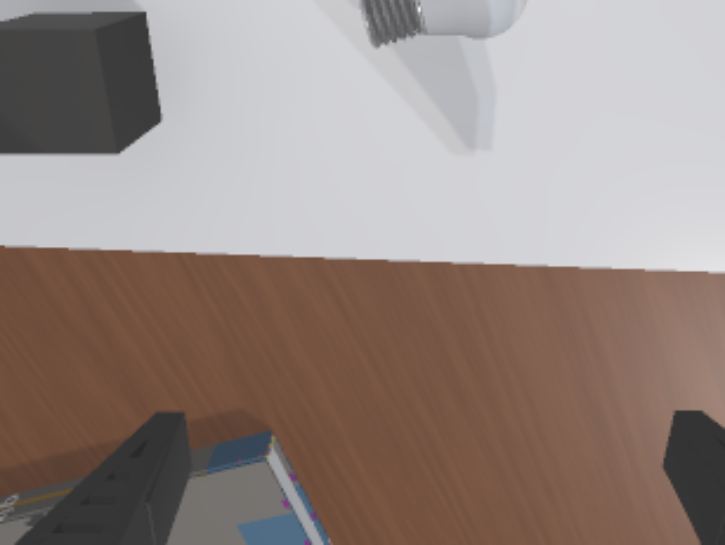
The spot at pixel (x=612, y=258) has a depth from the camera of seventeen centimetres.
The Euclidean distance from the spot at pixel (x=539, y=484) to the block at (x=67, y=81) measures seventeen centimetres.
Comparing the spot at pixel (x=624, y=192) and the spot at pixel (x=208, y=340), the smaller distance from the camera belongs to the spot at pixel (x=624, y=192).
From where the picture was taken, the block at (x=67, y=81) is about fourteen centimetres away.
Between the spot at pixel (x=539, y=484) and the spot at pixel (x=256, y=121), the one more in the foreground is the spot at pixel (x=256, y=121).
